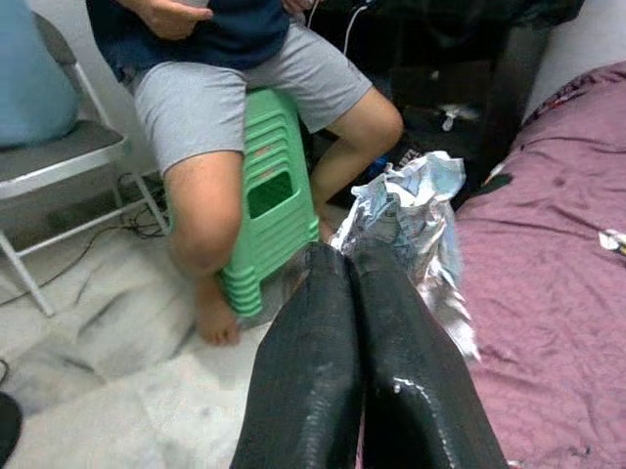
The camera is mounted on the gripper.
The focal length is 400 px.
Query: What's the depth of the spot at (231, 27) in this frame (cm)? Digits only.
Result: 72.4
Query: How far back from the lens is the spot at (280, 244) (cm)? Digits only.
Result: 103.2
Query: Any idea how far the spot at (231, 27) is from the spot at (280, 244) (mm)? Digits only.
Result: 514
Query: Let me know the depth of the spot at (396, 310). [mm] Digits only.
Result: 66
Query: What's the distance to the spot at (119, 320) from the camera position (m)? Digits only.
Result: 1.047
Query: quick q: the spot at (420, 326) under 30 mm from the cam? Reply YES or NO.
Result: NO
